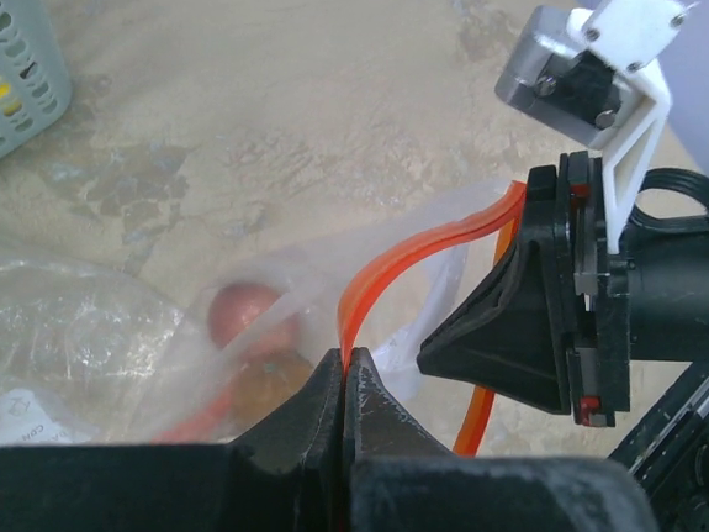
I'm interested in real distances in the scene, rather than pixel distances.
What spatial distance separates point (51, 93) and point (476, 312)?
331 mm

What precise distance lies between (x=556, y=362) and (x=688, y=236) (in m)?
0.068

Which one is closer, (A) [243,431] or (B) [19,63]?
(B) [19,63]

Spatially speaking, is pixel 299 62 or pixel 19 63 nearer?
pixel 19 63

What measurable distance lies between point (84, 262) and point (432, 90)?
34.6 centimetres

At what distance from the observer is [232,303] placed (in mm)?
361

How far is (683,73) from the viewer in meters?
0.538

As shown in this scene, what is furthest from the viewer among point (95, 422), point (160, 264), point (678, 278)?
point (160, 264)

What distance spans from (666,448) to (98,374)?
50.3 cm

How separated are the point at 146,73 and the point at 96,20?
0.060 meters

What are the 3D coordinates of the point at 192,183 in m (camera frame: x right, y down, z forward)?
(-0.131, -0.067, 0.397)

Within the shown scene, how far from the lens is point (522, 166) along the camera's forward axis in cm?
48.2

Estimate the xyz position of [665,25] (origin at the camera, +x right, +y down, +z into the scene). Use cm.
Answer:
(8.1, -6.2, 12.1)

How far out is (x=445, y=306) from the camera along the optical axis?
1.231 feet

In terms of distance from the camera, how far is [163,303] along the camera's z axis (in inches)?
14.50

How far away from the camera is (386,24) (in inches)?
19.04

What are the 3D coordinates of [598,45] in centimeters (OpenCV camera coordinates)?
(6.6, -6.0, 12.8)

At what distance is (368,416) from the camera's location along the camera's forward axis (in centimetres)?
8.9

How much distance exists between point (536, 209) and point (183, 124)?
33.0cm

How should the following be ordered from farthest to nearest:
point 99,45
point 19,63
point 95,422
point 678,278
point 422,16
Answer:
point 422,16 → point 99,45 → point 95,422 → point 19,63 → point 678,278

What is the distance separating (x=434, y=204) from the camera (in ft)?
1.460

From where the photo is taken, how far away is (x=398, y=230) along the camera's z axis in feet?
1.410

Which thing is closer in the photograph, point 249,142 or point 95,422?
point 95,422
